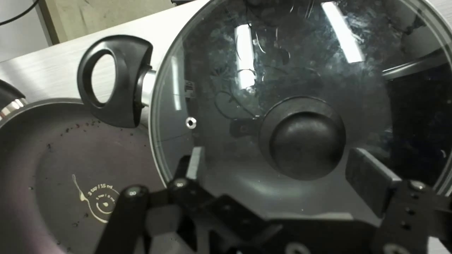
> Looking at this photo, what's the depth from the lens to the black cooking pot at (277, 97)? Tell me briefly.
Maybe 19.3 cm.
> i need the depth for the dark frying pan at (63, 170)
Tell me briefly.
Close to 38.3 cm.
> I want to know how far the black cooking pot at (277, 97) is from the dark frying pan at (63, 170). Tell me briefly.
Around 34.8 cm.
